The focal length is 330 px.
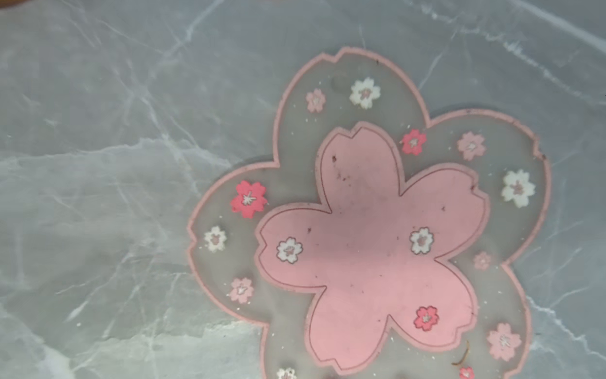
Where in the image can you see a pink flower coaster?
[373,241]

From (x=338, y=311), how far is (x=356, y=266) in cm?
2.1

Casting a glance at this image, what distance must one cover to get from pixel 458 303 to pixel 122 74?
17.2 cm

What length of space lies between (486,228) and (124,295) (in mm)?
162

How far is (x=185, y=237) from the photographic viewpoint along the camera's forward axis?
146 mm

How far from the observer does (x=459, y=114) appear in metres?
0.139

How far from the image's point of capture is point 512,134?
13.8 centimetres

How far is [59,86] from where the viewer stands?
150 mm

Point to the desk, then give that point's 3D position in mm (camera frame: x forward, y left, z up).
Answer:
(19,241), at (150, 124, -22)

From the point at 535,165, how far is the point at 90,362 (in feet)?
0.702

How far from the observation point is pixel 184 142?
0.481ft

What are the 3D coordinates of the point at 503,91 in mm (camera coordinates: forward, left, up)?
(138, -86, 38)

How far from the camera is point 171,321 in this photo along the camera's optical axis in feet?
0.480

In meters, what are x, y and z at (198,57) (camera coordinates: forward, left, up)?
(0.146, 0.043, 0.051)

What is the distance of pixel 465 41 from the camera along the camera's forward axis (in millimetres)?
140

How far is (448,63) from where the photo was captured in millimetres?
140
